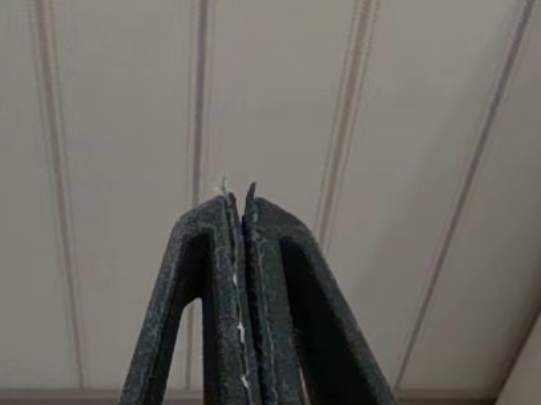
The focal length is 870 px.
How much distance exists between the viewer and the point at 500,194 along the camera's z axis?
2.622 feet

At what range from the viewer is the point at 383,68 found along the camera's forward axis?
2.282 ft

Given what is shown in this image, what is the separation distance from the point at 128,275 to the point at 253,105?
22.9cm

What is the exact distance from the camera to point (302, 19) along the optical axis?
2.162 feet

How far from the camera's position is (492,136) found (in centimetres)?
75.2

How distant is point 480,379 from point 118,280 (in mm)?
426

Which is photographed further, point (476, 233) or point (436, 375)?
point (436, 375)

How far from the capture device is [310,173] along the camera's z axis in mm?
763

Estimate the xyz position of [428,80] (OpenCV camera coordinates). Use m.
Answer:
(0.121, -0.095, 0.708)

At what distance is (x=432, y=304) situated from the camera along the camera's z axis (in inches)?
35.23

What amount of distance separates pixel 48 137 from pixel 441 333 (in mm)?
465

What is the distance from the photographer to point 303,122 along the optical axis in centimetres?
72.3

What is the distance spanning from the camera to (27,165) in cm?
72.8

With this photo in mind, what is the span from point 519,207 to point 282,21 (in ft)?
0.971

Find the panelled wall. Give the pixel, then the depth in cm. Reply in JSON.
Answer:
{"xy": [56, 61], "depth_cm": 66.3}

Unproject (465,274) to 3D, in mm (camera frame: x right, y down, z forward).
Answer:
(186, 70, 866)
